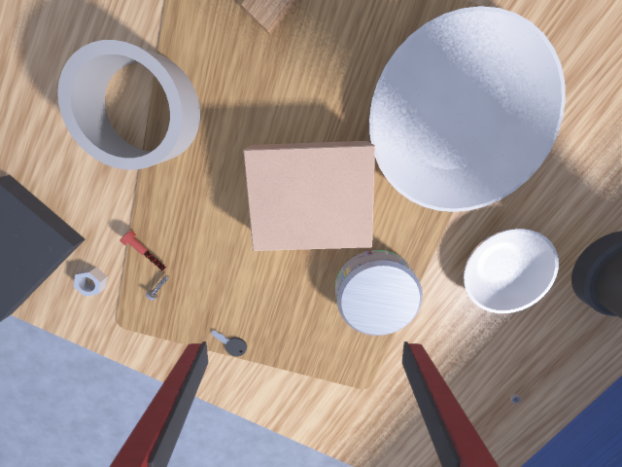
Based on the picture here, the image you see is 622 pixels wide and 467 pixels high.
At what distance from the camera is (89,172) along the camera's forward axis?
0.339 meters

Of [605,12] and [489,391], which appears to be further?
[489,391]

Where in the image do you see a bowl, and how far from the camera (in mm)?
[510,270], 371 mm

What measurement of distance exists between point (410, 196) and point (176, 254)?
0.795 ft

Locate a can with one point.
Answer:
[377,293]

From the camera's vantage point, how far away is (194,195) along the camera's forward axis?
13.56 inches

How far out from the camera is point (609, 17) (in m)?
0.297

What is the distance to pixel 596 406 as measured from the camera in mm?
494

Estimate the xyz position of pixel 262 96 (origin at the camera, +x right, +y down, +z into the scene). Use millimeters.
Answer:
(-43, -123, 315)

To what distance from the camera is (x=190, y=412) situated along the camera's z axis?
126.8 centimetres

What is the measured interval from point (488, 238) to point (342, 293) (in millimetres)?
150

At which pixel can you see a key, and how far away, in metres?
(231, 343), 0.399 metres

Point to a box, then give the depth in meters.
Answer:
(310, 195), 0.299 meters

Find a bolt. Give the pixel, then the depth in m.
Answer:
[141,248], 0.352 m

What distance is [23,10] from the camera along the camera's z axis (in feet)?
0.962

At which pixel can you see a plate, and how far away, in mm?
[467,109], 315 mm

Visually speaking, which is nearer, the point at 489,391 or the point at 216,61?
the point at 216,61

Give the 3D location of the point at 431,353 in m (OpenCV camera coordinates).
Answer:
(0.141, 0.141, 0.410)

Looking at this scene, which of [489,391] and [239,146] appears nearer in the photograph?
[239,146]

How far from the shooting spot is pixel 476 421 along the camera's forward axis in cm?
44.6

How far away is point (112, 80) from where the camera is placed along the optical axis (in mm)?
311

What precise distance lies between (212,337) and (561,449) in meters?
0.523

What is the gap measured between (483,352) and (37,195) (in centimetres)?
50.8
